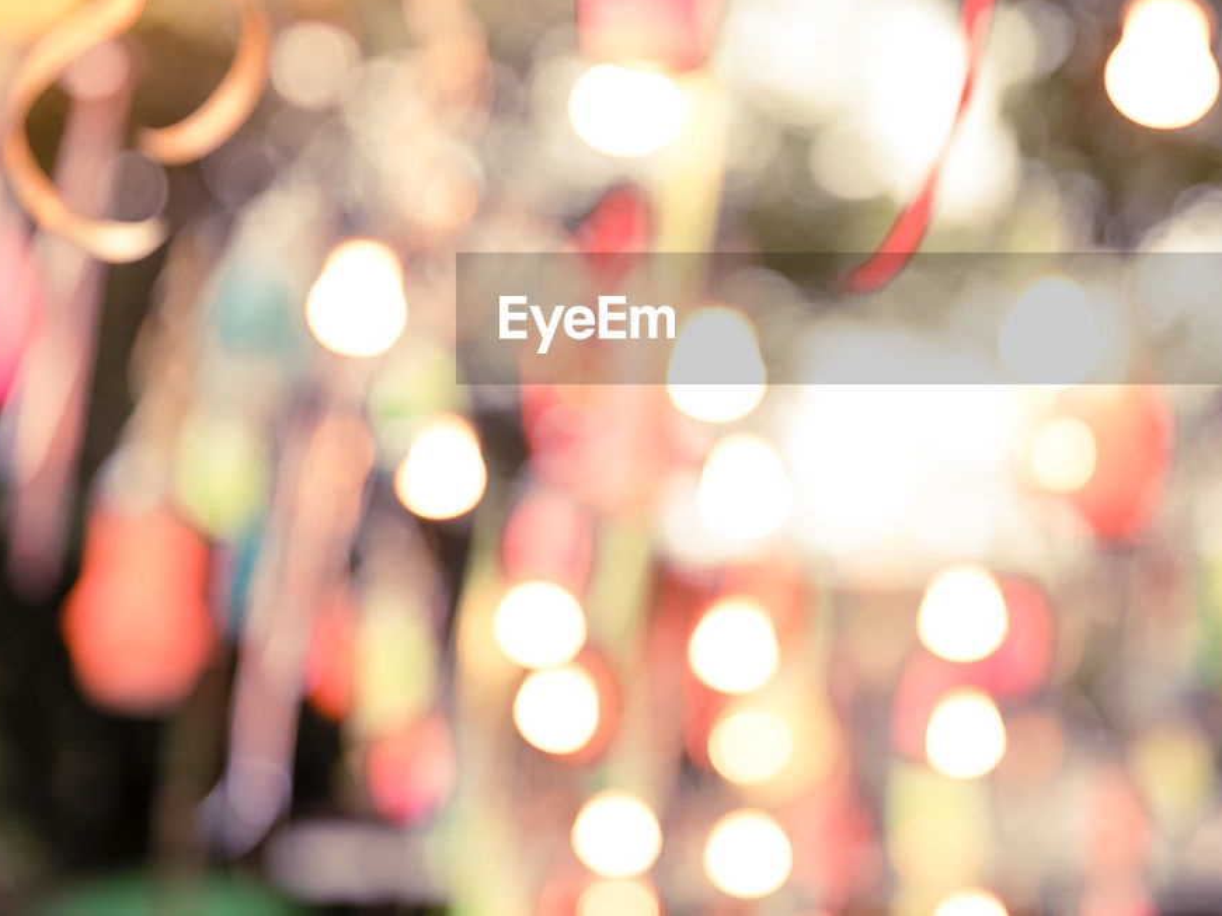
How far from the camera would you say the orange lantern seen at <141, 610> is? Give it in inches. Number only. 81.8
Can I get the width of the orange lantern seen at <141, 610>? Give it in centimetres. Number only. 16.5
